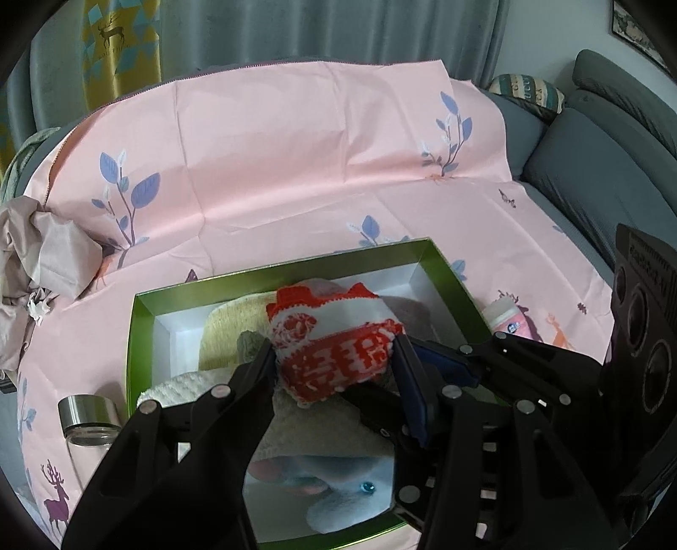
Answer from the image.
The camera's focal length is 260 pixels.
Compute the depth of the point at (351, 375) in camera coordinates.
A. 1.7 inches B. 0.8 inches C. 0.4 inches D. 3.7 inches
D
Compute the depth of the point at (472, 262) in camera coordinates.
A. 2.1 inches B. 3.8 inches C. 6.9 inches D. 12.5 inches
D
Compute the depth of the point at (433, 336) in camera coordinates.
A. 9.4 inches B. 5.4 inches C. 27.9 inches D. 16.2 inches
A
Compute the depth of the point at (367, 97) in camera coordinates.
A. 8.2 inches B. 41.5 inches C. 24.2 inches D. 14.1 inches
D
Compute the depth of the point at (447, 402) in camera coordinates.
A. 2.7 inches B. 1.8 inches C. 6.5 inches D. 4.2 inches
A
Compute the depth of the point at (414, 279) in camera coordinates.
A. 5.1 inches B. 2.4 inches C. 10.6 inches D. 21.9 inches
C
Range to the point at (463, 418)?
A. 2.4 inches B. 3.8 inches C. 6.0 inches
A
